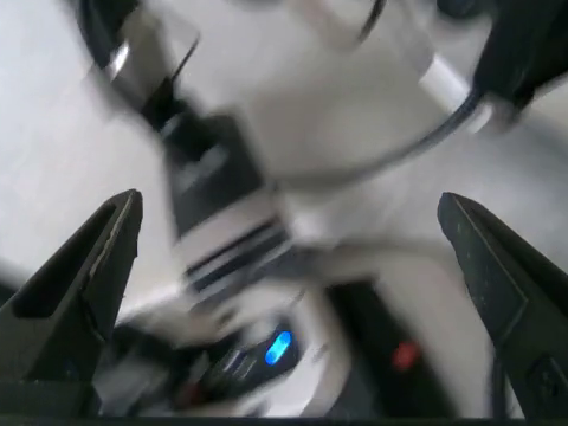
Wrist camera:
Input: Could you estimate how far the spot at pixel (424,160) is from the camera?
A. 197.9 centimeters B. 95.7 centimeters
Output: B
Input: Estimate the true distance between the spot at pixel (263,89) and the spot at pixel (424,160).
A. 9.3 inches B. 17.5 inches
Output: B
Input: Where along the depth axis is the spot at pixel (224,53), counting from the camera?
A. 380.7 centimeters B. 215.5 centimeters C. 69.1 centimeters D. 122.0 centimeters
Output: C
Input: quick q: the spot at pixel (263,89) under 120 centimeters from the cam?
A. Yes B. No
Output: A
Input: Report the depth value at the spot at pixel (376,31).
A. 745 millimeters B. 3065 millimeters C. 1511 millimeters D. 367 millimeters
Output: A
